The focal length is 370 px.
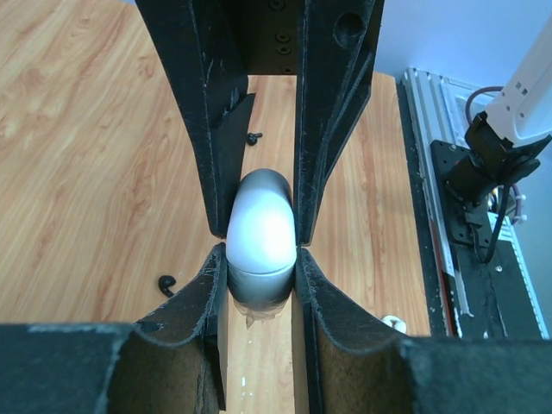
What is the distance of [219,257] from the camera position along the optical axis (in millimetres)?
128

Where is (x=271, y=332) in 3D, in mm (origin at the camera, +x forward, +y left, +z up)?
(392, 5, -132)

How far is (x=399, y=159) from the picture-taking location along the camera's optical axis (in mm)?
598

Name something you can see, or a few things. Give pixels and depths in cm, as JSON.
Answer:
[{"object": "case", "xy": [261, 233], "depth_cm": 11.9}]

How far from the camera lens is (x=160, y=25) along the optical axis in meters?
0.112

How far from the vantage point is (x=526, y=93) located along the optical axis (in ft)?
1.355

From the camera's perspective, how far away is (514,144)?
17.64 inches

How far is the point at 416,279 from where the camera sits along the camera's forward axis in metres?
0.475

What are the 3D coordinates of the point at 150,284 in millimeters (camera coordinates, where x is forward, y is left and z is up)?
(388, 132, -81)

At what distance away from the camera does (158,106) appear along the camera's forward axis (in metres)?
0.534

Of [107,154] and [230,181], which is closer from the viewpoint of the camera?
[230,181]

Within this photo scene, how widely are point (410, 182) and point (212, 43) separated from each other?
509mm

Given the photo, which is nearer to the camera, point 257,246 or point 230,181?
point 257,246

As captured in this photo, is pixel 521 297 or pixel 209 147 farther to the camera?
pixel 521 297

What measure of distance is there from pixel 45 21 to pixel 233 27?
1.946ft

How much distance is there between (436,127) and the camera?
0.673 metres

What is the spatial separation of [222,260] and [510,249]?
0.549 m

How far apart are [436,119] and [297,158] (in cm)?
64.4
